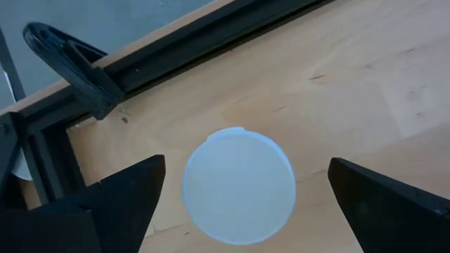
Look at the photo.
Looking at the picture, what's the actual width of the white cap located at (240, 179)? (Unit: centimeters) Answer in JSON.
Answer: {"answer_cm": 4.4}
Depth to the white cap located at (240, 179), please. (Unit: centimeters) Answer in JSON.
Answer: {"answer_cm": 8.7}
